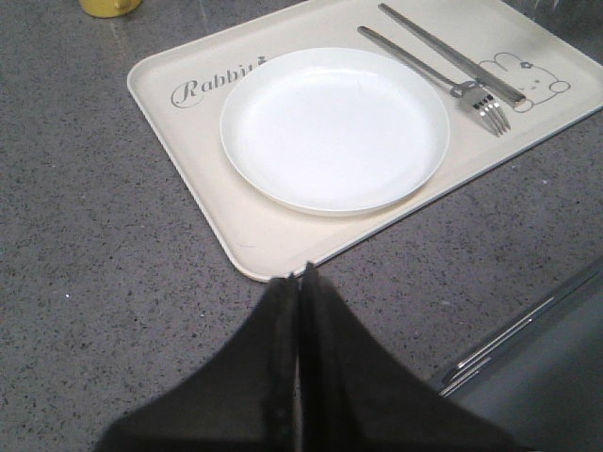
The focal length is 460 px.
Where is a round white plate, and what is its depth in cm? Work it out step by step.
Position in the image: (334, 131)
Opposite edges: (220, 131), (448, 131)
Size in the image = 448 - 220 = 228 px
Physical size ≈ 18.1 cm
Distance = focal length × physical size / size in the image = 460 × 18.1 / 228 = 36.5 cm
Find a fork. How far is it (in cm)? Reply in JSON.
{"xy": [469, 91], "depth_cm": 40.9}
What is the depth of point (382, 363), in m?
0.08
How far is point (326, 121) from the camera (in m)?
0.39
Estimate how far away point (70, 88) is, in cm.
43.0
